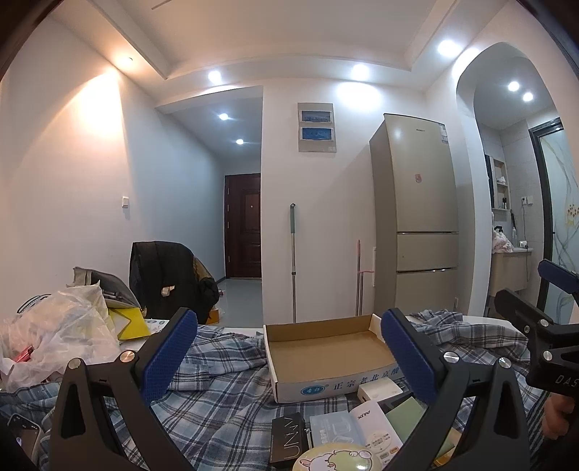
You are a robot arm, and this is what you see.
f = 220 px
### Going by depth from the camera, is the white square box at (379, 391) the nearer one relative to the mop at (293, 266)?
yes

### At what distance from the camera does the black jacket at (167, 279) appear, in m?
1.322 m.

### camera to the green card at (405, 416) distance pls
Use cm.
It's roughly 16.4 cm from the lens.

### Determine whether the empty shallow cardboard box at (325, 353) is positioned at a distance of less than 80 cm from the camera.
yes

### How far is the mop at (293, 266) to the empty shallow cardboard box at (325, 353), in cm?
Approximately 140.1 cm.

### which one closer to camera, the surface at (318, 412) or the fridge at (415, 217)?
The surface at (318, 412), it seems.

